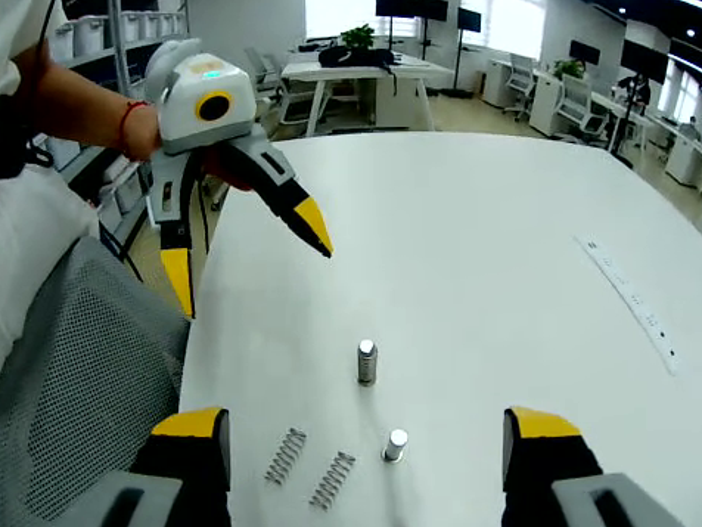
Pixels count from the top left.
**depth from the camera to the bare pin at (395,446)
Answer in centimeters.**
Approximately 18.9 cm.

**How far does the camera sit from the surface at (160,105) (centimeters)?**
The surface at (160,105) sits about 18.1 cm away.

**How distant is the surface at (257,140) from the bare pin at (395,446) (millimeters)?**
Somewhere around 266 mm.

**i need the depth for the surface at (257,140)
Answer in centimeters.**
About 24.7 cm from the camera.

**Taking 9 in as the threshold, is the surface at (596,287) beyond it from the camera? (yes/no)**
Yes

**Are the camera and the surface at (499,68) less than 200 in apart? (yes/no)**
Yes

